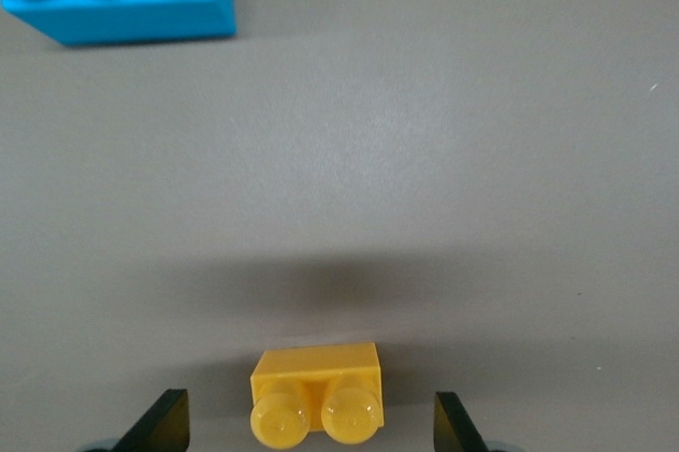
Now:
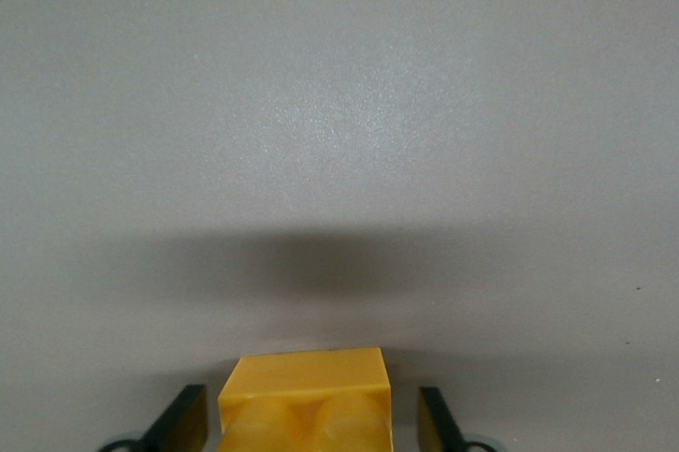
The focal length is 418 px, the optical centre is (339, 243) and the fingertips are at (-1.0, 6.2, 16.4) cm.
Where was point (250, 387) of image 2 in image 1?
[274, 370]
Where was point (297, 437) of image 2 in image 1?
[310, 404]
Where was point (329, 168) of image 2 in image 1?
[333, 202]
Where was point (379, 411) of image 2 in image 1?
[372, 386]
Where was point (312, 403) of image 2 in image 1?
[321, 381]
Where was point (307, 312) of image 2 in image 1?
[317, 316]
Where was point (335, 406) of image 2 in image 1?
[338, 383]
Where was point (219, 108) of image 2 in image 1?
[249, 157]
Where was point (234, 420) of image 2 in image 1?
[263, 393]
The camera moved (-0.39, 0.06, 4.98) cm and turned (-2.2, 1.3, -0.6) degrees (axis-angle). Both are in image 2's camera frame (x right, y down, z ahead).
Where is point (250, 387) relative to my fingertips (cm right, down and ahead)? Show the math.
Same point in image 1: (274, 370)
Lens distortion: small
With the camera's turn undone = (274, 370) rotated by (2.2, -1.3, 0.6) degrees = (264, 352)
Shift in y = 352 - 387 = -35 px
Pixels from centre = 352 - 243 = 109 px
Depth = (focal length * move down - pixels from centre * move ahead) / shift = (418 * 0.06 - 109 * 4.98) / (-35) = (25.08 - 542.82) / (-35) = -517.74 / (-35) = 14.8 cm
Right of the camera = (x - centre x) * depth / focal length = (250 - 339) * 14.8 / 418 = -3.2 cm
Down from the camera = (y - centre y) * depth / focal length = (387 - 243) * 14.8 / 418 = 5.1 cm
From the fingertips = (right, down, depth) - fingertips = (-3.2, 5.1, 14.8) - (-1.0, 6.2, 16.4) = (-2.2, -1.1, -1.6) cm
Between the fingers? maybe
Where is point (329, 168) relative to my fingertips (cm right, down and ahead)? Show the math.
Same point in image 1: (333, 202)
Lens distortion: small
With the camera's turn undone = (333, 202) rotated by (2.2, -1.3, 0.6) degrees = (324, 186)
Shift in y = 186 - 168 = 18 px
Pixels from centre = 186 - 243 = -57 px
Depth = (focal length * move down - pixels from centre * move ahead) / shift = (418 * 0.06 - (-57) * 4.98) / 18 = (25.08 - (-283.86)) / 18 = 308.94 / 18 = 17.2 cm
Right of the camera = (x - centre x) * depth / focal length = (329 - 339) * 17.2 / 418 = -0.4 cm
Down from the camera = (y - centre y) * depth / focal length = (168 - 243) * 17.2 / 418 = -3.1 cm
From the fingertips = (right, down, depth) - fingertips = (-0.4, -3.1, 17.2) - (-1.0, 6.2, 16.4) = (0.6, -9.3, 0.8) cm
Between the fingers? no
